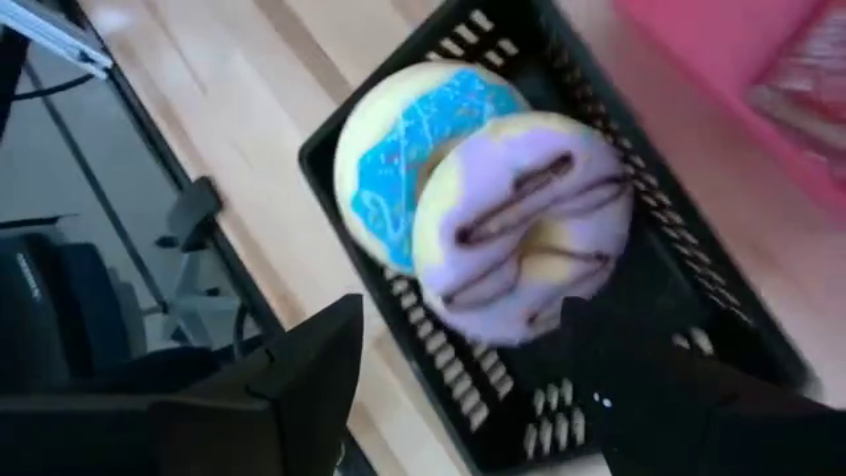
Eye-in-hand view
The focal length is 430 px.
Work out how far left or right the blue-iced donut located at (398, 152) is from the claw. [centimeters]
left: 1.9
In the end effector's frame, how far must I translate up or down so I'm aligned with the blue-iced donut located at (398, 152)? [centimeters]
up: 3.3
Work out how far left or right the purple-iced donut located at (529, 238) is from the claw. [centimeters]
right: 2.4
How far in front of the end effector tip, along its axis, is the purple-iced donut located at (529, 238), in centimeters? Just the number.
3.7
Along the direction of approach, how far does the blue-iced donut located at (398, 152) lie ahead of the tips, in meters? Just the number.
0.048
